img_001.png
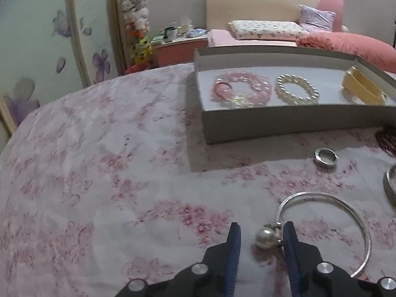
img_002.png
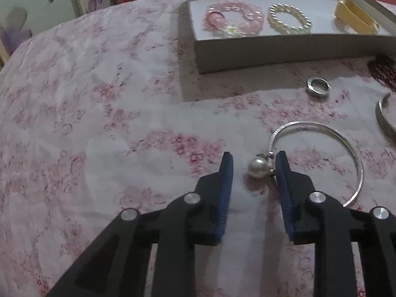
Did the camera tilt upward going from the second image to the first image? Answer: Yes.
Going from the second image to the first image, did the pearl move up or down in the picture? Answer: Down.
